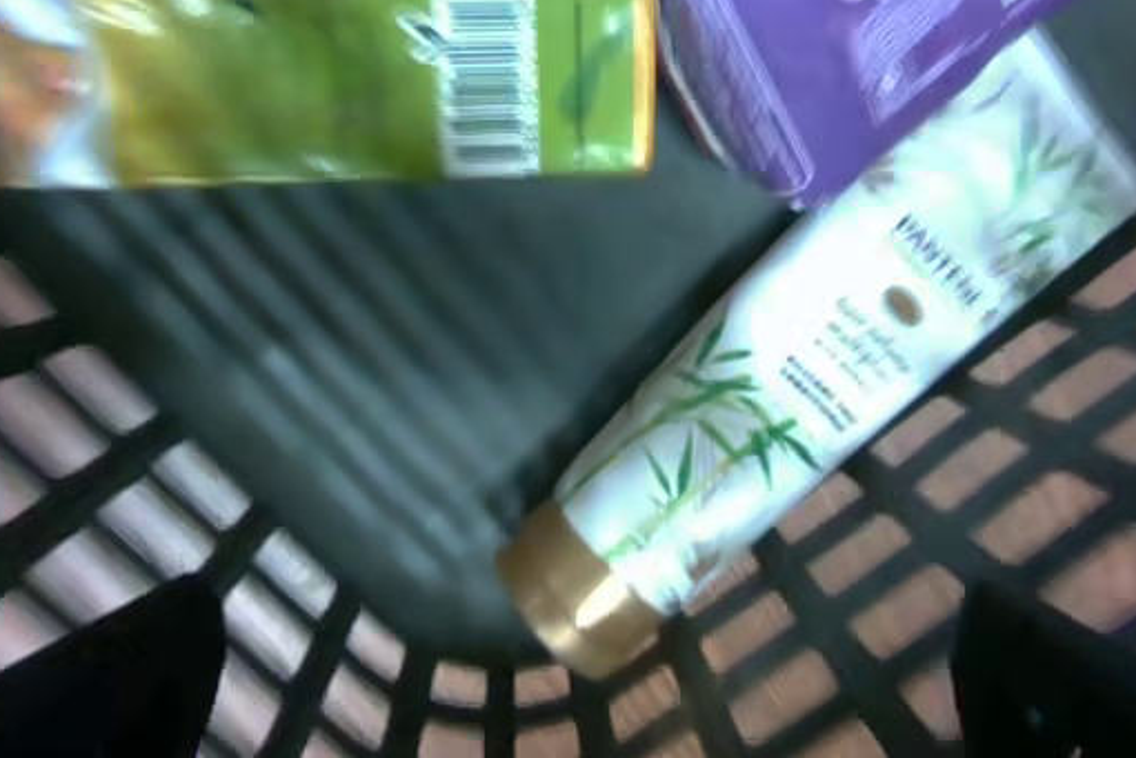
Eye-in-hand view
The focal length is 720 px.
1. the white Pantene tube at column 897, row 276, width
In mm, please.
about 59 mm
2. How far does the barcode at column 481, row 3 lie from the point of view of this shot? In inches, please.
about 6 in
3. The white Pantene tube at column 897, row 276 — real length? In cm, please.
about 23 cm
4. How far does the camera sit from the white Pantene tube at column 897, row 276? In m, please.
about 0.21 m
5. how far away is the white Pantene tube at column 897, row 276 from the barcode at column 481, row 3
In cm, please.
about 14 cm
